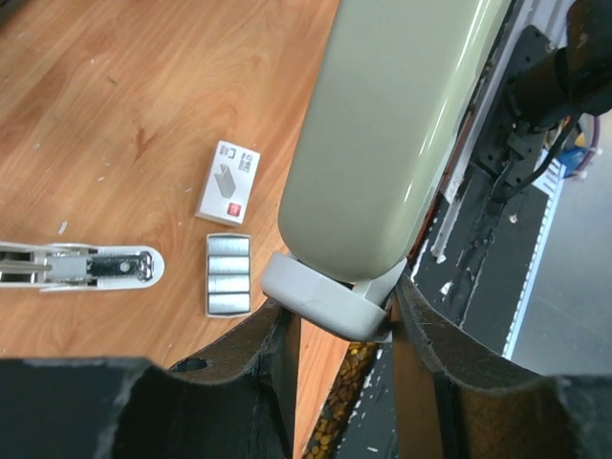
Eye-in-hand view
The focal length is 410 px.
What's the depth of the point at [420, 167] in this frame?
90 mm.

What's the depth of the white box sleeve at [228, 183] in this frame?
295 mm.

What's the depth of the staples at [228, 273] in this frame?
288 mm.

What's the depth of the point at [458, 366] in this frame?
71 mm.

